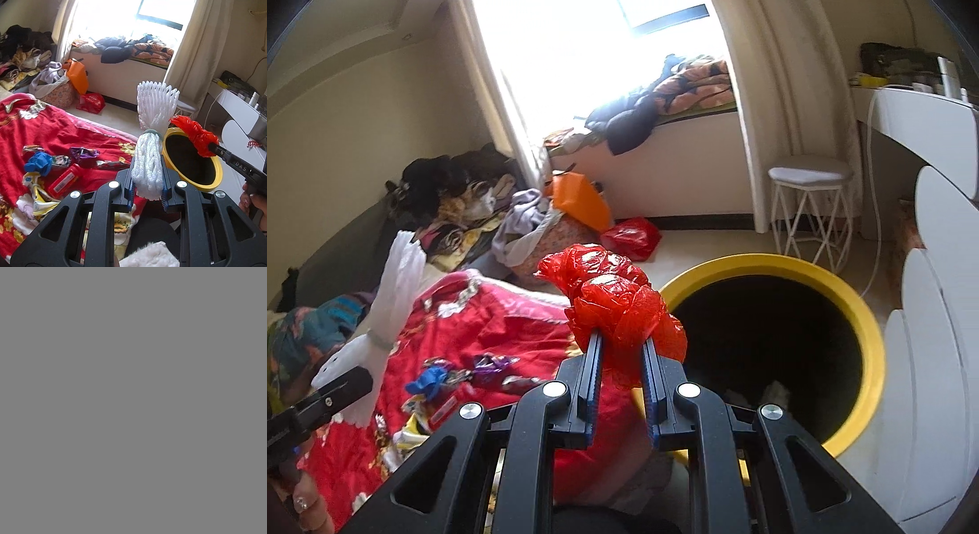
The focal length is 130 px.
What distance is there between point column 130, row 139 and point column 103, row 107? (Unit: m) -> 1.239
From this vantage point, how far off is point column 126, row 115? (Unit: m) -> 1.555
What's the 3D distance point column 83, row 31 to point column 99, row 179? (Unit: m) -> 2.273
